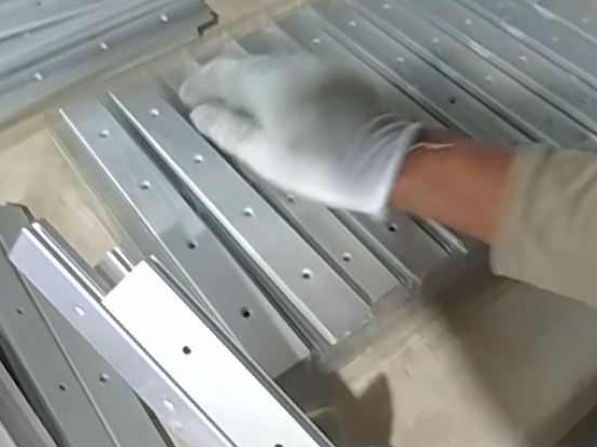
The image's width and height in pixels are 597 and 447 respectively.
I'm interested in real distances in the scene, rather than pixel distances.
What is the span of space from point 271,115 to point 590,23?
1.121ft

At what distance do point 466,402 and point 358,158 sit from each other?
16.4 centimetres

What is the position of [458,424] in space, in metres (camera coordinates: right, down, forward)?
(0.094, 0.119, 0.371)

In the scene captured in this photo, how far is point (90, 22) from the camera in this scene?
0.51m

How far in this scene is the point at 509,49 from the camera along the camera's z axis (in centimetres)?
51.3

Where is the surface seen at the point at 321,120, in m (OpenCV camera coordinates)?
(0.012, -0.056, 0.339)

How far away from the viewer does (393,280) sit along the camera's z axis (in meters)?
0.39

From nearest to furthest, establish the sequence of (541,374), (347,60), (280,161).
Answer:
(280,161)
(541,374)
(347,60)

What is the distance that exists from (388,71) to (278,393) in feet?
1.00

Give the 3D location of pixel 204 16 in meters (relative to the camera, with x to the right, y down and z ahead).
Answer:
(-0.083, -0.183, 0.551)

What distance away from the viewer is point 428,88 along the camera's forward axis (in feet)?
1.60

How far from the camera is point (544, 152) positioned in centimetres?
32.2

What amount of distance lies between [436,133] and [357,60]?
0.17 meters

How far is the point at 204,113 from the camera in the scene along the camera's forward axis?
0.38 m

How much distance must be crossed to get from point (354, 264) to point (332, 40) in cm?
21.5

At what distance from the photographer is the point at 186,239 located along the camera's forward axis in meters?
0.39

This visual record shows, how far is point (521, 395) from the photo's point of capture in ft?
1.26

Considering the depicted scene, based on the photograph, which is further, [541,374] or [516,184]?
[541,374]

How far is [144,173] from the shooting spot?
0.42m

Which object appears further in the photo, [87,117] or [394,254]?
[87,117]

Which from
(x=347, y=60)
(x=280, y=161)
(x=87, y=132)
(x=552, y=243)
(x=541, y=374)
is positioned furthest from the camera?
(x=347, y=60)

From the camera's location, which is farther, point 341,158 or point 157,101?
point 157,101

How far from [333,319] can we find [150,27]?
31.8 cm
